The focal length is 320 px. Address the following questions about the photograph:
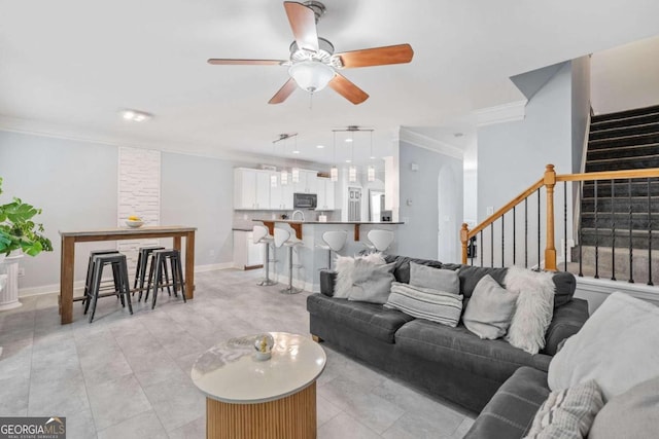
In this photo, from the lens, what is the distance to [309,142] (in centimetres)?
597

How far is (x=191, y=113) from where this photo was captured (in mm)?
4242

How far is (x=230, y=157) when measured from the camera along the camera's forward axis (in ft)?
22.2

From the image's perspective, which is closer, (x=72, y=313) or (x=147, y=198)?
(x=72, y=313)

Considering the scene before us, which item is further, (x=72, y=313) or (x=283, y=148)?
(x=283, y=148)

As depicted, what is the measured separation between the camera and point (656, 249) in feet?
10.1

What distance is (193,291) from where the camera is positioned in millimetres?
4445

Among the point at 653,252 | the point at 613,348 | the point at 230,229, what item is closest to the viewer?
the point at 613,348

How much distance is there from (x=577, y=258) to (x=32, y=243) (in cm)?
514

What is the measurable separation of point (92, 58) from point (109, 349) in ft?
8.33

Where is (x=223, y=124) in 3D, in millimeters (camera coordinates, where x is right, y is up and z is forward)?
(-1591, 1428, 4805)

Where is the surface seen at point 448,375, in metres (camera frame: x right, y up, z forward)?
(0.73, -0.97, 1.97)

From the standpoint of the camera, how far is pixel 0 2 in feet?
6.59

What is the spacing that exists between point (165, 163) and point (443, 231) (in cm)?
582

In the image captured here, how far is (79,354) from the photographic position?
8.93 ft

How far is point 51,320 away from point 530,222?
5.69 meters

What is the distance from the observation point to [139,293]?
4.50 metres

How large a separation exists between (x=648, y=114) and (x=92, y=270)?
7.90 m

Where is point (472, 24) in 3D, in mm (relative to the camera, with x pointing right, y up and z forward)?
(973, 1335, 2174)

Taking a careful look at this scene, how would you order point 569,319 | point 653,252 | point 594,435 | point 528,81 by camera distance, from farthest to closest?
point 528,81, point 653,252, point 569,319, point 594,435

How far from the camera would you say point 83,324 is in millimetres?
3428

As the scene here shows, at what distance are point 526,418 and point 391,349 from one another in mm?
1084

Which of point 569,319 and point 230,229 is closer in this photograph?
point 569,319
